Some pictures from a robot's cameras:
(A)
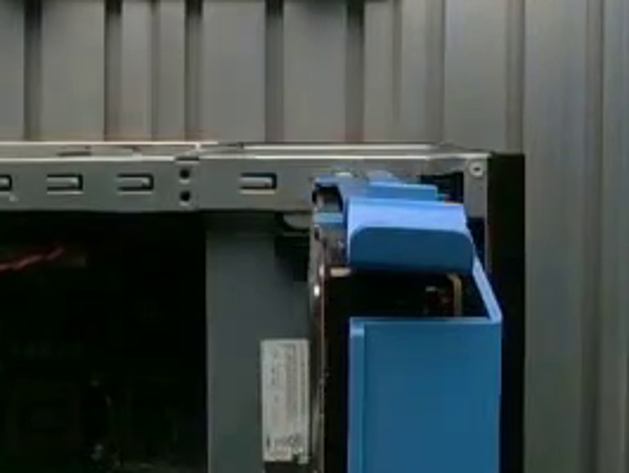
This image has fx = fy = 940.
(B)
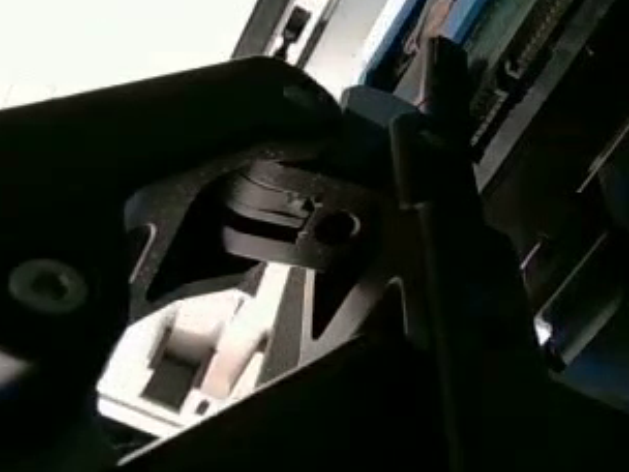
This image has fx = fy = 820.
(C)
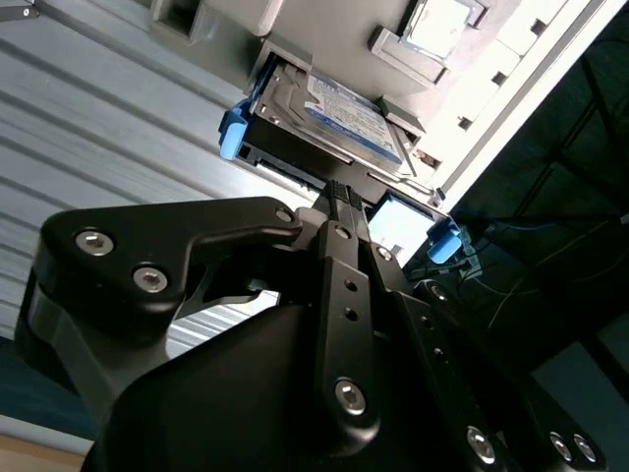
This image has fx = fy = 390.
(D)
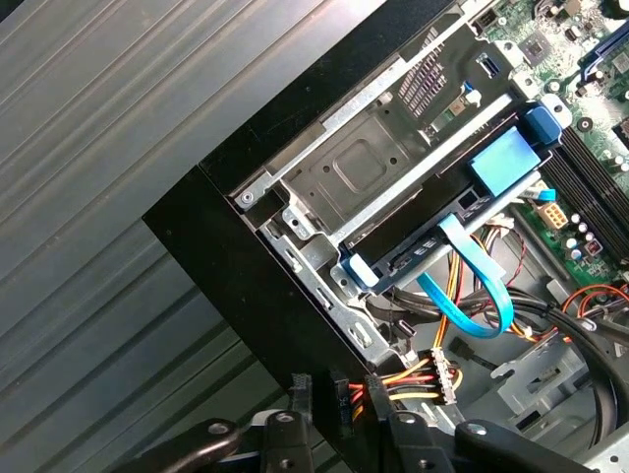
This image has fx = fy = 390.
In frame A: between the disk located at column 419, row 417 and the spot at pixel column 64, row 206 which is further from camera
spot at pixel column 64, row 206

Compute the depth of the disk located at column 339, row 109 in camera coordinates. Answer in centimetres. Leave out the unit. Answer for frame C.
22.4

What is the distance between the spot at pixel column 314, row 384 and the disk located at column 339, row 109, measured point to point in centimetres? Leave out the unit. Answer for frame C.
18.6

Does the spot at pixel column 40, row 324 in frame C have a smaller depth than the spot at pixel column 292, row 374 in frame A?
Yes

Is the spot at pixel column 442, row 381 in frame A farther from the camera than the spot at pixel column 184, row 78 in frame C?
No

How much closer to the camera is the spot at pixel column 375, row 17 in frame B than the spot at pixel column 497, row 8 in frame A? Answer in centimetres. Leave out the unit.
16.0

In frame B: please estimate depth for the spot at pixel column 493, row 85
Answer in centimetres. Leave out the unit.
13.4

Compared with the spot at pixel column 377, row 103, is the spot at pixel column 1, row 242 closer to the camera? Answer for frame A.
Yes

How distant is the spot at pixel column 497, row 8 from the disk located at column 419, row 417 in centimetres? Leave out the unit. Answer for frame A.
36.8

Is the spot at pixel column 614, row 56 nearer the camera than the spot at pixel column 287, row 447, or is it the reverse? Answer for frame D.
spot at pixel column 287, row 447

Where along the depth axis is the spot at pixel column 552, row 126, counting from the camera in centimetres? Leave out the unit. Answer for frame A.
46.0

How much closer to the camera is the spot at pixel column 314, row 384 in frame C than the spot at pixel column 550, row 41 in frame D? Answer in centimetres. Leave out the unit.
24.0

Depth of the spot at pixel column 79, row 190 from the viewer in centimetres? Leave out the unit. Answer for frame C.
35.0

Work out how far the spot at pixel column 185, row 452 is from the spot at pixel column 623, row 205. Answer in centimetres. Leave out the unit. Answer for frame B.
8.9

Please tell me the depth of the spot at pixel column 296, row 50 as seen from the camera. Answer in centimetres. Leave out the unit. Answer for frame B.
29.5

